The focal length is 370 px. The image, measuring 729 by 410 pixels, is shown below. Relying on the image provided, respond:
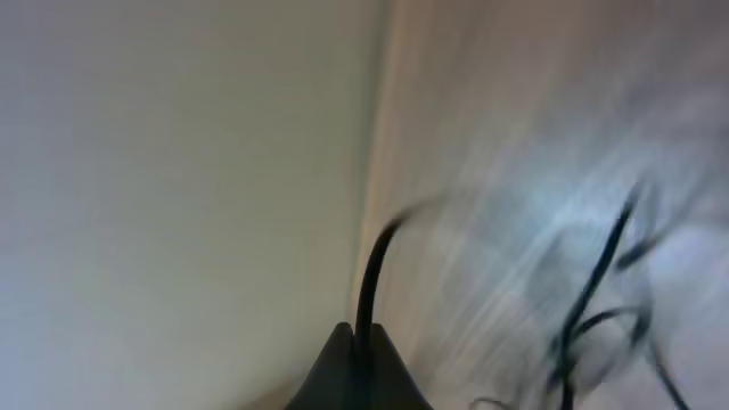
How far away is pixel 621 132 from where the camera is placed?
0.715 feet

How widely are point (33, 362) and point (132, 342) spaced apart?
107mm

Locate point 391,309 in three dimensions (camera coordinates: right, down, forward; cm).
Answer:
(5.4, 18.4, 64.8)

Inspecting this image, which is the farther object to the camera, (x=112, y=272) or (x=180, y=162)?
(x=112, y=272)

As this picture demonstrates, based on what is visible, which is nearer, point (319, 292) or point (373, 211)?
point (373, 211)

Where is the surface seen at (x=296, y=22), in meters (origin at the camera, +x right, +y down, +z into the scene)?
(-0.057, -0.164, 0.331)

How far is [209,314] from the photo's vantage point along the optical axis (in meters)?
0.586

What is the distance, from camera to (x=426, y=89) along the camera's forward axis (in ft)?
1.169

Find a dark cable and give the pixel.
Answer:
[371, 268]

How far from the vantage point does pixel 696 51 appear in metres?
0.176

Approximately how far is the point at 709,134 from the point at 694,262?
7.5cm

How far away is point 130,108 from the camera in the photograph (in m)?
0.305

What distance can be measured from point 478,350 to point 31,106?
494 millimetres

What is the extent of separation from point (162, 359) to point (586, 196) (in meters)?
0.646

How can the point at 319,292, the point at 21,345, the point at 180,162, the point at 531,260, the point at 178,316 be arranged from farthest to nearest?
the point at 319,292 > the point at 178,316 > the point at 21,345 > the point at 180,162 > the point at 531,260

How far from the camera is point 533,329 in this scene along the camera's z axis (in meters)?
0.350

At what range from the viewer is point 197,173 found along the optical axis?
0.388 m

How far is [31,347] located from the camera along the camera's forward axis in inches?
16.73
